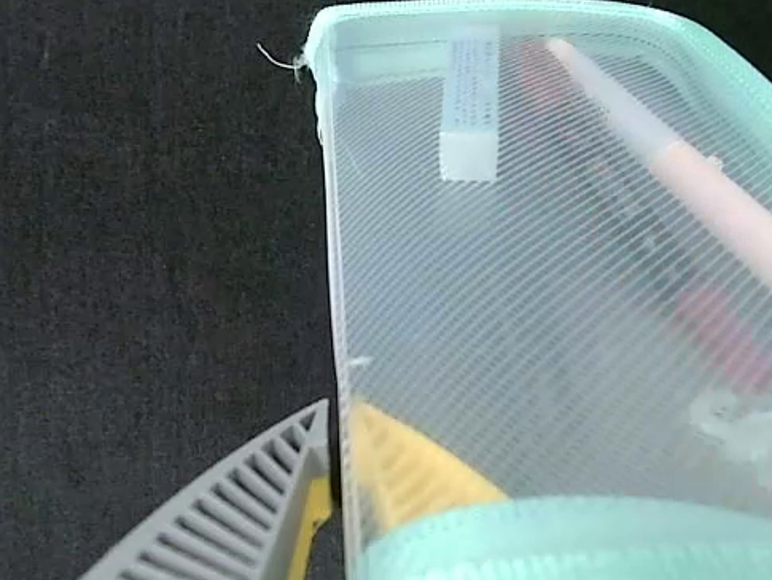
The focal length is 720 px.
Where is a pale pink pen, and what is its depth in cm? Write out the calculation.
Location: (728, 239)
Edge pixels: (700, 222), (736, 183)
Span in pixels = sqrt((736 - 700)^2 + (222 - 183)^2) = 53 px
Real span: about 1.4 cm
Depth = focal length * real span / span in pixels = 720 * 1.4 / 53 = 19.0 cm
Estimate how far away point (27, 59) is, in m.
0.26
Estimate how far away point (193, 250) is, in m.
0.26
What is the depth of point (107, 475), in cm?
27.1
